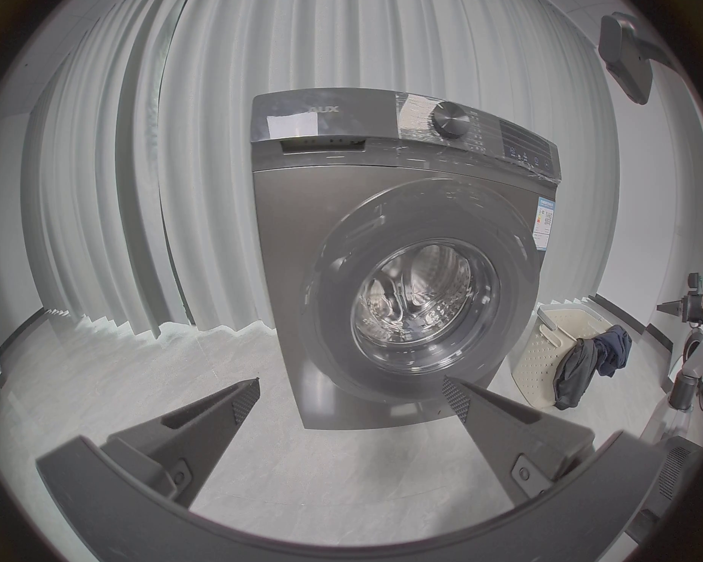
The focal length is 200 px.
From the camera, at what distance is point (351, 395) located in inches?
17.94

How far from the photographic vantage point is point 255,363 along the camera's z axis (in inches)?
31.72

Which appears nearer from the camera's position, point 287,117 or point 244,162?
point 287,117

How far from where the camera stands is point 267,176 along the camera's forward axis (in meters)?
0.256

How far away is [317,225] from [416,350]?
0.378 metres

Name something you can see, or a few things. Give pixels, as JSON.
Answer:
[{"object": "machine door", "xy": [422, 294]}]

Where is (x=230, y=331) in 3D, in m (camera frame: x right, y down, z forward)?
(-0.694, 0.293, 1.003)

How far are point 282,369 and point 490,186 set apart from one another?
36.26 inches

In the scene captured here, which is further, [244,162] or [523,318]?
[244,162]

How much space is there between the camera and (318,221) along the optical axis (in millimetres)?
290

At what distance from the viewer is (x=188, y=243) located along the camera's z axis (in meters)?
0.788

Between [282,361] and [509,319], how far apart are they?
2.824 ft

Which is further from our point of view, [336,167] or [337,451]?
[337,451]

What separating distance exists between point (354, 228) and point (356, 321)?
0.577 ft

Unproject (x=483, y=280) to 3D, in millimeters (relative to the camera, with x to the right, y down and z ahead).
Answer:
(269, -1, 359)

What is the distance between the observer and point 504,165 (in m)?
0.255

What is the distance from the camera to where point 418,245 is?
0.308m

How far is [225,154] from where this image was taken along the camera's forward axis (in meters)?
0.673
